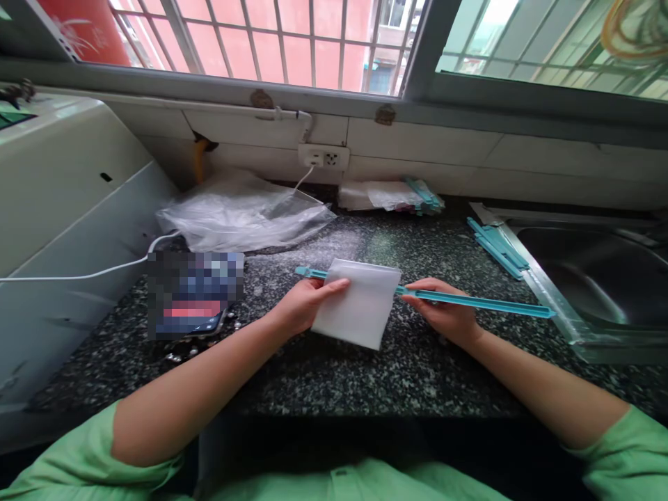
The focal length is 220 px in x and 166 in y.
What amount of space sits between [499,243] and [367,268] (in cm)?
36.2

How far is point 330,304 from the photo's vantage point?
0.940 ft

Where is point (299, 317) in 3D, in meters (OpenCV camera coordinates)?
(-0.040, 0.104, 0.259)

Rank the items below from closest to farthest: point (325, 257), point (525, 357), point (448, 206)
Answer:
point (525, 357)
point (325, 257)
point (448, 206)

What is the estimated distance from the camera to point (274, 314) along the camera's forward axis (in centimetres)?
25.5

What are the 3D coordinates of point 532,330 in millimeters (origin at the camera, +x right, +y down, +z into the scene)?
(310, 166, 318)

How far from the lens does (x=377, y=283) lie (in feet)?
0.898

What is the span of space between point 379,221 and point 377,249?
0.362ft

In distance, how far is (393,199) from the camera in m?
0.471

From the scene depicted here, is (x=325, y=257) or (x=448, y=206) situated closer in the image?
(x=325, y=257)

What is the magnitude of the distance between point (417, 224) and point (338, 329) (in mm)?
356

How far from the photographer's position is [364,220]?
19.48 inches

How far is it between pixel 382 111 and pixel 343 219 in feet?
0.950

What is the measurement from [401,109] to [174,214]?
51.2 centimetres

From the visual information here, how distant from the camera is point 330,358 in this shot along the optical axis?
0.938 ft

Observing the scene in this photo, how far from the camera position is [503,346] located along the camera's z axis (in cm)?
24.7

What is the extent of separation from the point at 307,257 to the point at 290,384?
0.243m

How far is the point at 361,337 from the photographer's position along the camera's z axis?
0.905 feet

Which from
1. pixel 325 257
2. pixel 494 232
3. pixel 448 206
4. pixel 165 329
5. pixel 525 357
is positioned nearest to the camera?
pixel 525 357

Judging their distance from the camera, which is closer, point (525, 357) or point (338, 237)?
point (525, 357)

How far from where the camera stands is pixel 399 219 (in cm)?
50.5

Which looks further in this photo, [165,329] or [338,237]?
[338,237]

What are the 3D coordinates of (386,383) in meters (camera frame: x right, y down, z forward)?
(0.065, 0.217, 0.265)
